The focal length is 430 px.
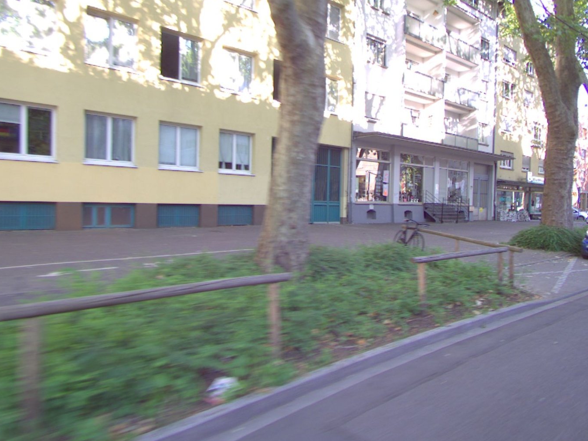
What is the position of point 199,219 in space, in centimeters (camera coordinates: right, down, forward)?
(-385, -3, 1767)

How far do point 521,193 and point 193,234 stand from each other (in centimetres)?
3160

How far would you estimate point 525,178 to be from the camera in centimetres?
3652

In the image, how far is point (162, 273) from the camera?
604cm

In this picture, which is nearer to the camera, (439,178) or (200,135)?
(200,135)

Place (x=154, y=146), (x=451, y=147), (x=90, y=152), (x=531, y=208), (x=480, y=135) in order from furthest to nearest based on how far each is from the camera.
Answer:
1. (x=531, y=208)
2. (x=480, y=135)
3. (x=451, y=147)
4. (x=154, y=146)
5. (x=90, y=152)

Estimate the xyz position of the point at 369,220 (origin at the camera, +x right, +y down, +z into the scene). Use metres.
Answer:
(4.21, 0.00, 24.01)

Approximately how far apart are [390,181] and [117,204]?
50.6 feet

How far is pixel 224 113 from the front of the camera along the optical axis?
17.9 m

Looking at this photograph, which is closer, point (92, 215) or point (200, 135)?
point (92, 215)

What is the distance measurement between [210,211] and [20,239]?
283 inches

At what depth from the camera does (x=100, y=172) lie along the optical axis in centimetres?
1503

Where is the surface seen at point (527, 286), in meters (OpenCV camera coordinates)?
(4.33, 1.17, 8.05)

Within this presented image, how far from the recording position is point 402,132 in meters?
24.9

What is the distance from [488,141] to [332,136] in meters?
16.6

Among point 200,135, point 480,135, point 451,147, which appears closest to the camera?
point 200,135

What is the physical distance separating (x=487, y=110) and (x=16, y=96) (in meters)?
30.0

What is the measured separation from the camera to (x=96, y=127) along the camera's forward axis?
1518cm

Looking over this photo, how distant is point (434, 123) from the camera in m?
27.9

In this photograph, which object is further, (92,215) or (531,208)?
(531,208)

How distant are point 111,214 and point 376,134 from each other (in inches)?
529

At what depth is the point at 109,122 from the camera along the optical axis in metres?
15.4

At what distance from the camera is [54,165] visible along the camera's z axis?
14.1 metres
